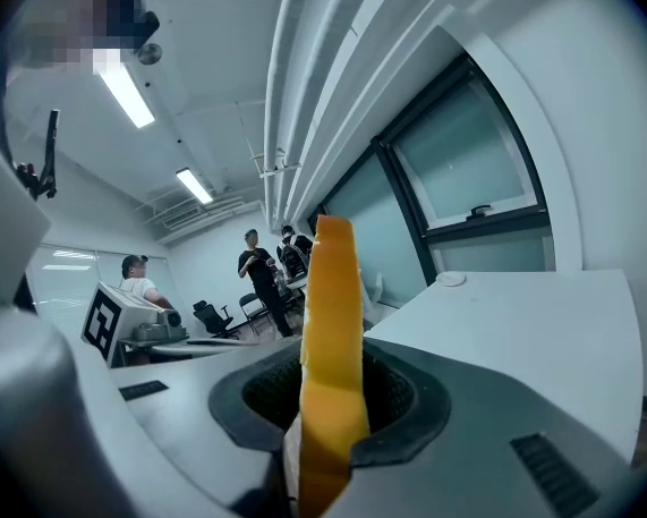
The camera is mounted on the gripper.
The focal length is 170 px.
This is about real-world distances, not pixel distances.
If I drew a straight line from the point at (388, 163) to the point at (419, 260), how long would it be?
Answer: approx. 2.6 ft
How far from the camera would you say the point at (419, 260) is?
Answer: approx. 4.2 ft
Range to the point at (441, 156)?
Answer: approx. 2.8 ft
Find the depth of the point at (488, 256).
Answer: approx. 2.7 ft
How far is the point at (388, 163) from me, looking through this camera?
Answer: approx. 3.8 ft
